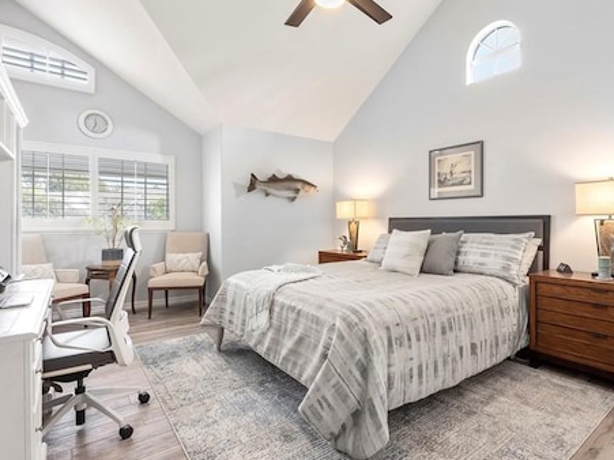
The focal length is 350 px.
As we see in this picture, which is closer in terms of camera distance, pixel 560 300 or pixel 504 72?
pixel 560 300

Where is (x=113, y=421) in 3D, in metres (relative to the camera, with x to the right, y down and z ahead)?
(-1.09, 1.09, 2.13)

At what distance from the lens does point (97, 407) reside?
2105 millimetres

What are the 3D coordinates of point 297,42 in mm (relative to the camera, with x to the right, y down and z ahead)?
(-78, -2052, 3918)

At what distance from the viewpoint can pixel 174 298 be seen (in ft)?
16.9

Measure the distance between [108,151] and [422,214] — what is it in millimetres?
4078

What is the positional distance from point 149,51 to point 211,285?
2.94m

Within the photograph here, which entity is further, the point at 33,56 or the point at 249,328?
the point at 33,56

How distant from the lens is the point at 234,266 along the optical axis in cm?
482

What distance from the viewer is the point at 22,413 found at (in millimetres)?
1331

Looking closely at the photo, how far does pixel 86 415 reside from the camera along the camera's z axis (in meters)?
2.25

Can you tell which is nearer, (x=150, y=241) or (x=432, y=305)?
(x=432, y=305)

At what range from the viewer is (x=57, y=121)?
4582 mm

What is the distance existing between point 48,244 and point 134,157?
1.45 metres

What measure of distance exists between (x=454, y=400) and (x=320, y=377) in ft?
3.33

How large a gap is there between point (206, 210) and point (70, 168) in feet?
5.42

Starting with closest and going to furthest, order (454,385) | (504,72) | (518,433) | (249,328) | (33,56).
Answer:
(518,433)
(454,385)
(249,328)
(504,72)
(33,56)

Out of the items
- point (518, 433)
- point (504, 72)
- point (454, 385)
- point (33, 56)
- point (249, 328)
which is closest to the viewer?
point (518, 433)

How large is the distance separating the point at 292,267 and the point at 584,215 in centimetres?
253

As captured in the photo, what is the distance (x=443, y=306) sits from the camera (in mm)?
2127

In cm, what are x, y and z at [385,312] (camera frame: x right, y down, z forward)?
(45, 46, 193)

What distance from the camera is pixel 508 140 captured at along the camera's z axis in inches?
130

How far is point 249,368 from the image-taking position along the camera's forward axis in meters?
2.82
